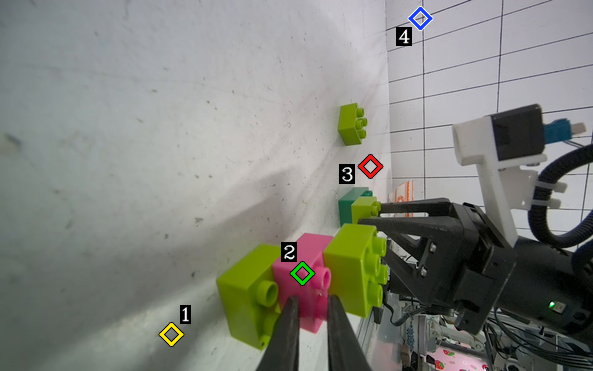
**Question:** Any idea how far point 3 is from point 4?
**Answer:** I get 47.4 cm.

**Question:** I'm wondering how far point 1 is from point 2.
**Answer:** roughly 5.2 cm

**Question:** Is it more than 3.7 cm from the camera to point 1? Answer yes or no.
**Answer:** Yes

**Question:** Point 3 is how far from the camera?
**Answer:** 37.9 cm, roughly.

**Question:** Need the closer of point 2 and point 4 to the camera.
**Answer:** Pretty sure it's point 2.

